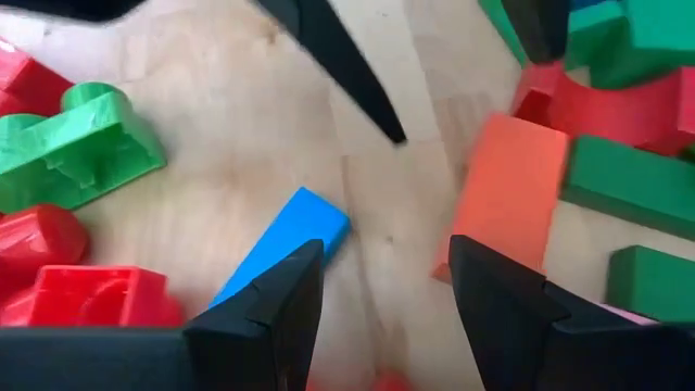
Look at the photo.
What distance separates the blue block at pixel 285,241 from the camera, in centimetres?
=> Roughly 13.0 cm.
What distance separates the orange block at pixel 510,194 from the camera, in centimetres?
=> Roughly 11.8 cm.
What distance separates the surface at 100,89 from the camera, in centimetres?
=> Roughly 15.0 cm.
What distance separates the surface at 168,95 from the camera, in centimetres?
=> Roughly 17.6 cm.
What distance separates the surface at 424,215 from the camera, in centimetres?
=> Roughly 14.5 cm.
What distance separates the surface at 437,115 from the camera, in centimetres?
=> Roughly 16.1 cm.
